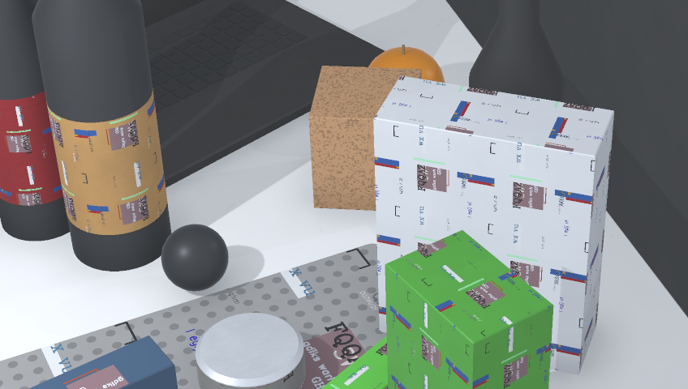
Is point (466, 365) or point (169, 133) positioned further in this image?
point (169, 133)

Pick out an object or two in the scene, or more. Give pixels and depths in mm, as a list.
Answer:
- ball (195, 257): 1260 mm
- can (251, 354): 1178 mm

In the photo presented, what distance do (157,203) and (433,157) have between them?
11.63 inches

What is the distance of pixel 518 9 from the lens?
115.3cm

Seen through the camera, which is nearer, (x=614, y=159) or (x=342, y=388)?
(x=342, y=388)

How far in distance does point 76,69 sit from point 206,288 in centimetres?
21.9

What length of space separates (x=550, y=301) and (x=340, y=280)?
8.36 inches

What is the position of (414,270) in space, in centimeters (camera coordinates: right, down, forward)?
(4.9, 5.3, 105.5)

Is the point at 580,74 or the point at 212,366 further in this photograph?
the point at 580,74

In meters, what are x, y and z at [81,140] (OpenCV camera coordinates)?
(-0.214, -0.044, 1.244)

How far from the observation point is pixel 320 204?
4.539ft

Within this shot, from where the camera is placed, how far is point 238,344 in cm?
118.8

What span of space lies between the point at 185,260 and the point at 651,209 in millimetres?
543

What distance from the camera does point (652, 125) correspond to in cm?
152.1

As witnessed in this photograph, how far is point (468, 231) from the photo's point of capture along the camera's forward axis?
1152 millimetres

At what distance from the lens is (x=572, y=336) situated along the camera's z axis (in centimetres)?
117.6

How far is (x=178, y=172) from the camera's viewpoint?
1422 mm

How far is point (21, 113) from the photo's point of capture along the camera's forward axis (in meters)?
1.282
